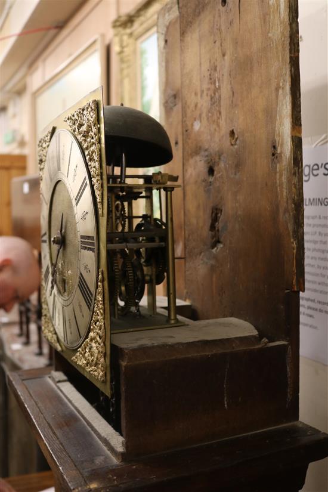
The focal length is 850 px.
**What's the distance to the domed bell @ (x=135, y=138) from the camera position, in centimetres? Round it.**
89 cm

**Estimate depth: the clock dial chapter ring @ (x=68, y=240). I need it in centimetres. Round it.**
92 cm

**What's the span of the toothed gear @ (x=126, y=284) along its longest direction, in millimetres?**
66 mm

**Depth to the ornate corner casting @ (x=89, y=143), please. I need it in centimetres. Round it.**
84 cm

